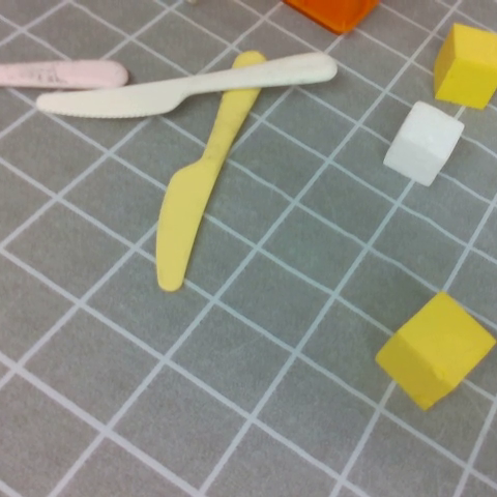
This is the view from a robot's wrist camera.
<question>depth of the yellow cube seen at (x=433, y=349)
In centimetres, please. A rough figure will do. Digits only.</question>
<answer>28</answer>
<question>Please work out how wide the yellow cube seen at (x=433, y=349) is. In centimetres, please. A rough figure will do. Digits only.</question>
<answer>5</answer>
